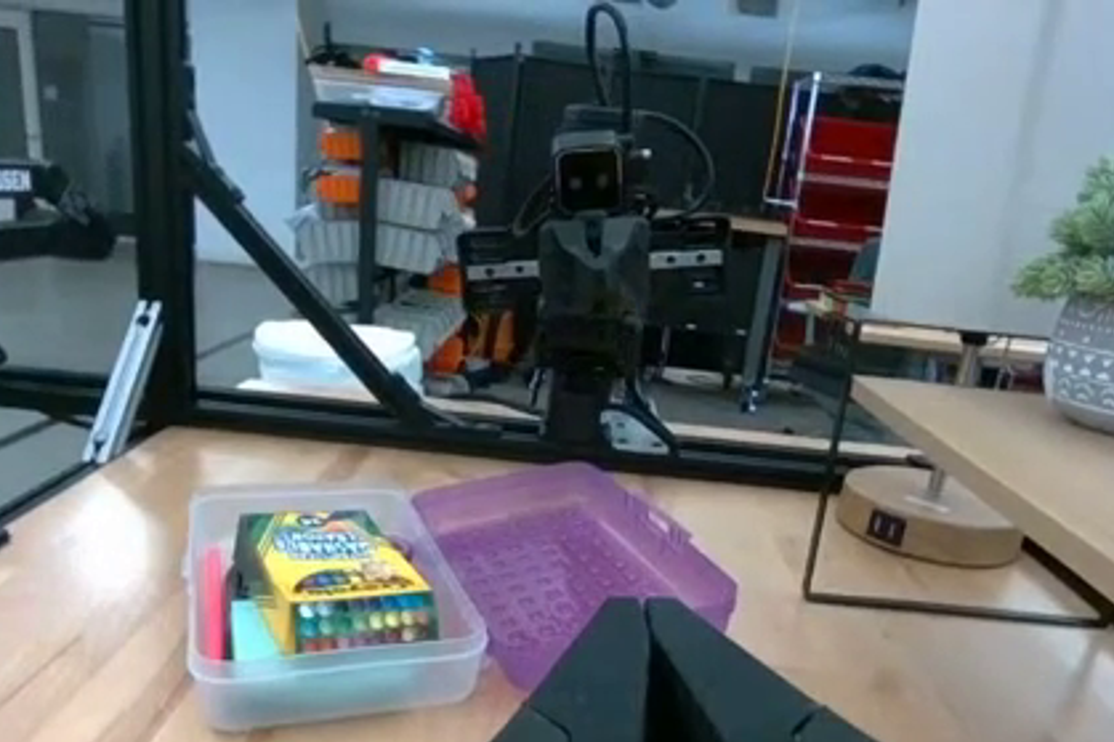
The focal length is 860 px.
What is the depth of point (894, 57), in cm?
405.4
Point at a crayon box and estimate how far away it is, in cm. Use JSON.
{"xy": [331, 583], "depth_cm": 40.4}
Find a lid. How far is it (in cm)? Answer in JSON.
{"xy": [578, 565], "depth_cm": 54.9}
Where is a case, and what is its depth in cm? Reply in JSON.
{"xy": [341, 668], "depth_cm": 36.9}
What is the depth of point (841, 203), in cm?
404.9
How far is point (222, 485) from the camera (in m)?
0.625
